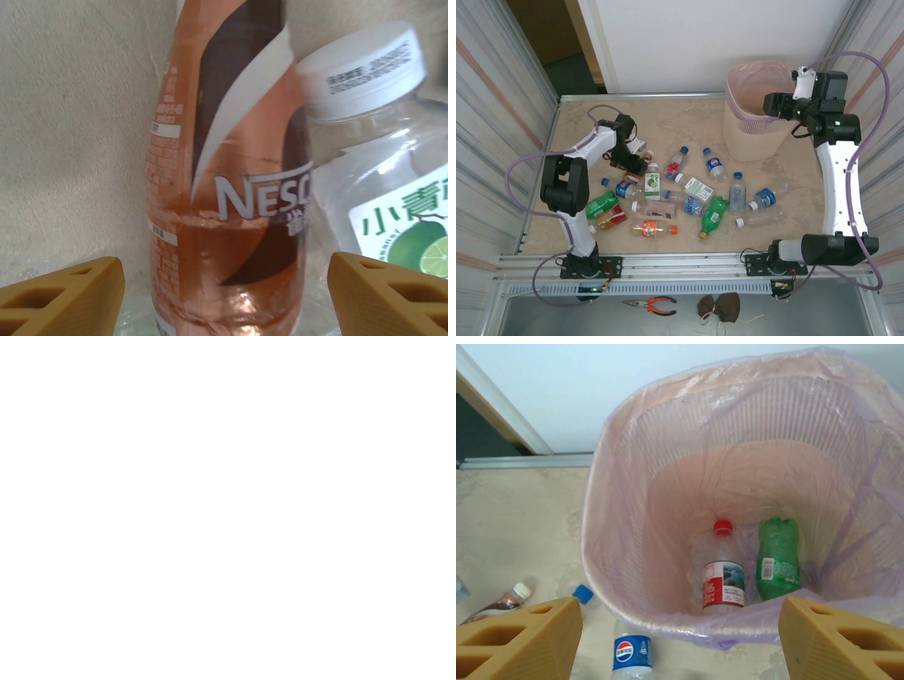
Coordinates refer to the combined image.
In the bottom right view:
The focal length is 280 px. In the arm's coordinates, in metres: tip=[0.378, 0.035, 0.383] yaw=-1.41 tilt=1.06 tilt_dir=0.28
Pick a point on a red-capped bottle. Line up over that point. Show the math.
Red-capped bottle: at (722, 578)
Going straight down, the gripper lands at: (706, 640)
Offset right in the image ≈ 0.001 m
Offset up in the image ≈ 0.110 m
Image right, in the arm's axes = (cos(yaw), sin(yaw)) = (cos(-1.41), sin(-1.41)) = (0.160, -0.987)
Image up, in the arm's axes = (-sin(yaw), cos(yaw)) = (0.987, 0.160)
Move = offset right × image right + offset up × image up = 0.001 × (0.160, -0.987) + 0.110 × (0.987, 0.160) = (0.109, 0.017) m
Target = tip + move = (0.378, 0.035) + (0.109, 0.017) = (0.487, 0.052) m
Length of the move = √(0.109² + 0.017²) = 0.110 m
Lined up already (within 0.02 m)? 0.110 ≥ 0.02, so no
